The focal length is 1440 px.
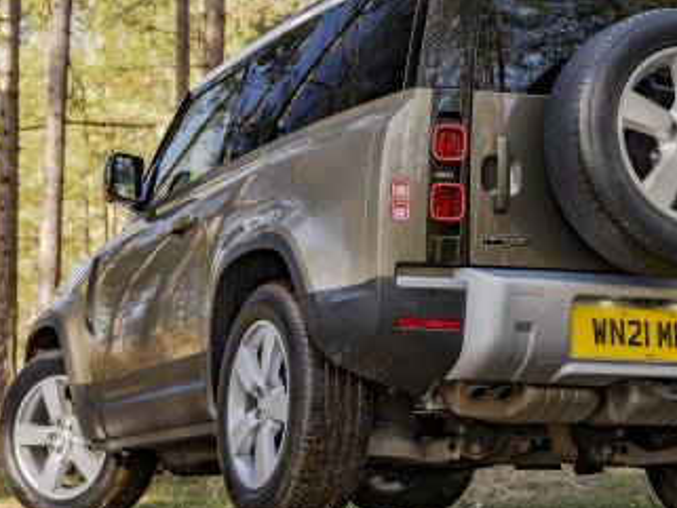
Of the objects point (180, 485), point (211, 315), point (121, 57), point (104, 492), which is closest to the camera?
point (211, 315)

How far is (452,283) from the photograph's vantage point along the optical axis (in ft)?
15.7

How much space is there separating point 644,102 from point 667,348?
0.86 metres

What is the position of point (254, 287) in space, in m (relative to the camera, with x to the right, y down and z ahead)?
(-0.34, 0.13, 5.75)

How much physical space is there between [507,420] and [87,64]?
77.6 ft

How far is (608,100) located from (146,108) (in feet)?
80.9

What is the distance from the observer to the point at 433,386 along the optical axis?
4.91 m

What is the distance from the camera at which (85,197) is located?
30973mm

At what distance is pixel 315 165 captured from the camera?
5164 millimetres

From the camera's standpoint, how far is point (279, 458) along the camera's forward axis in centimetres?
515

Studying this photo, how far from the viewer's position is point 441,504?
737 centimetres

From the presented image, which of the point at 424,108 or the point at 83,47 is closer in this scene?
the point at 424,108

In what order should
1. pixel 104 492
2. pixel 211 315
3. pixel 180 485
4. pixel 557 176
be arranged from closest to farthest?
pixel 557 176, pixel 211 315, pixel 104 492, pixel 180 485

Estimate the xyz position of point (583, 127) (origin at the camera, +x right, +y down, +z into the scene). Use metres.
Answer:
(0.79, -0.41, 4.67)

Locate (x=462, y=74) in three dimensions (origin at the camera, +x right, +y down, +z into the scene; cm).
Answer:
(42, -61, 489)

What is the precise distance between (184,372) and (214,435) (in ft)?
1.03

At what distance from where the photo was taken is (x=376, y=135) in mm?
4859

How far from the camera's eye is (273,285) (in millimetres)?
5324

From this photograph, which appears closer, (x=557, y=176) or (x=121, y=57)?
(x=557, y=176)

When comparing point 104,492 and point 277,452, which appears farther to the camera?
point 104,492

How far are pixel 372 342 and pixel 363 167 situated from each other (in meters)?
0.59

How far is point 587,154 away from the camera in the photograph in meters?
4.66

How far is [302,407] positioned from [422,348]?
0.52 m
